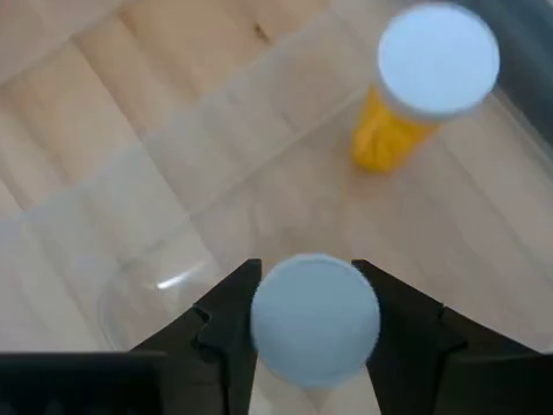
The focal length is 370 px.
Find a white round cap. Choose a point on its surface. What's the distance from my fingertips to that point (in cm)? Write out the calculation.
Where the fingertips would meet: at (313, 273), depth ≈ 10.9 cm
White round cap: at (315, 323), depth ≈ 8.1 cm
Ahead = object depth - fingertip depth = 8.1 - 10.9 = -2.8 cm
Right of the fingertips ≈ -0.2 cm
Down from the fingertips ≈ 0.6 cm
Distance = √(ahead² + right² + down²) = √((-2.8)² + (-0.2)² + 0.6²) = 2.9 cm
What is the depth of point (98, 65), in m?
0.155
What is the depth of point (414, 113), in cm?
8.1
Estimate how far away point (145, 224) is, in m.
0.146
